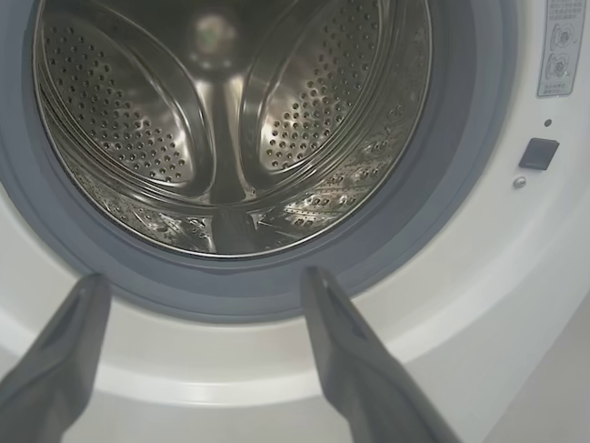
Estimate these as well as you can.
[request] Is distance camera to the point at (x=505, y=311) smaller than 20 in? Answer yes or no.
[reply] Yes.
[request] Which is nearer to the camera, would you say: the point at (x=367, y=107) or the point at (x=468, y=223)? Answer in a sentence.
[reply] Of the point at (x=468, y=223) and the point at (x=367, y=107), the one nearer the lens is the point at (x=468, y=223).
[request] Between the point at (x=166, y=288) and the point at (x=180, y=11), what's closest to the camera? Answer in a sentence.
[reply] Of the two, the point at (x=166, y=288) and the point at (x=180, y=11), the one nearest the camera is the point at (x=166, y=288).
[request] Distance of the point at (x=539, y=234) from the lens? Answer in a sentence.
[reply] The point at (x=539, y=234) is at a depth of 14.8 in.
